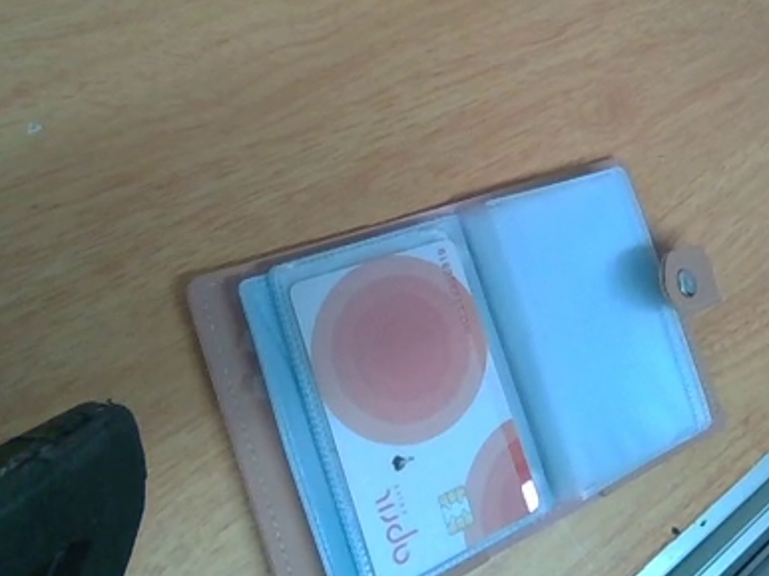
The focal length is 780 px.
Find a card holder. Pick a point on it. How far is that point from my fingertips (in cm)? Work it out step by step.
Where the fingertips would meet: at (505, 452), depth ~ 9.5 cm
Card holder: at (477, 361), depth ~ 23.4 cm
Ahead = object depth - fingertip depth = 23.4 - 9.5 = 13.9 cm
Right of the fingertips ~ -0.7 cm
Down from the fingertips ~ 2.2 cm
Total distance = sqrt(ahead**2 + right**2 + down**2) = sqrt(13.9**2 + (-0.7)**2 + 2.2**2) = 14.1 cm
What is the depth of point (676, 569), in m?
0.26
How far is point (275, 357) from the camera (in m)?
0.21
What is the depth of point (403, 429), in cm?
21.8
